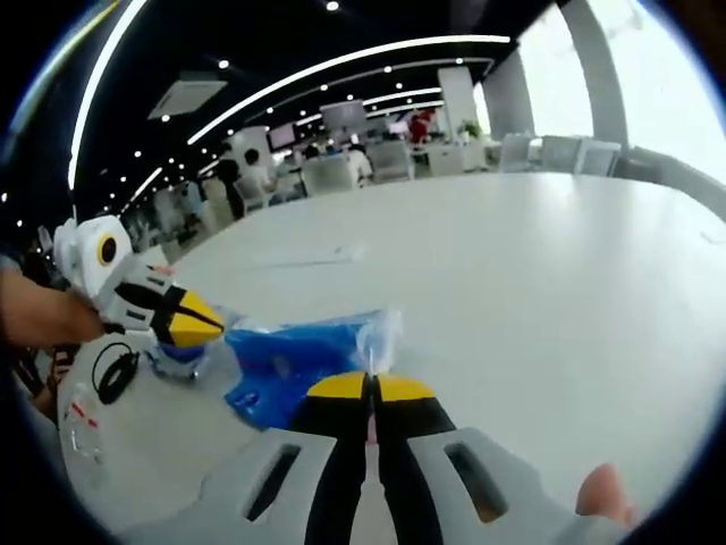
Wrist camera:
Question: Can you tell how much farther the camera is from pixel (453, 199) than from the blue plastic bag seen at (298, 354)? Roughly is fine.
Answer: 38cm

Question: Can you tell how much farther the camera is from the desk stand pale chairs seen at (393, 159) than from pixel (545, 313)? Roughly is fine.
Answer: 254cm

Question: Can you tell how much farther the camera is from pixel (318, 87) than from pixel (362, 227)? Roughly is fine.
Answer: 359cm

Question: Can you tell how much farther the camera is from pixel (199, 142) than from pixel (475, 241)? Roughly is fine.
Answer: 371cm

Question: What depth would a depth sensor at the camera report for pixel (359, 277)? Roughly is fine.
Answer: 30cm

